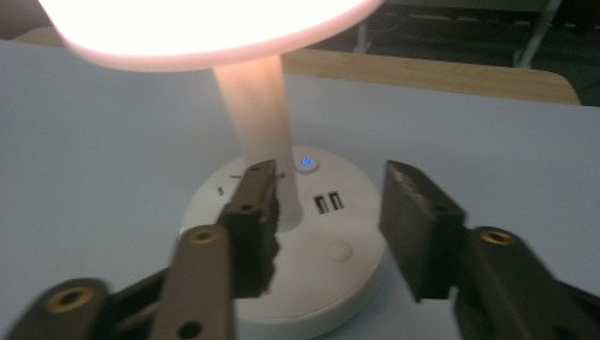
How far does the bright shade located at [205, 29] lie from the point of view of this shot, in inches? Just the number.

3

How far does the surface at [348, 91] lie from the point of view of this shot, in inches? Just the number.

12

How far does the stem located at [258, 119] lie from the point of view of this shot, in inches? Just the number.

4

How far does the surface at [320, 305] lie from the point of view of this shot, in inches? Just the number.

5

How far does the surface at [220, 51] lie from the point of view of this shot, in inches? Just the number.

3

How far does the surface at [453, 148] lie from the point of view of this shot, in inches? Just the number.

10

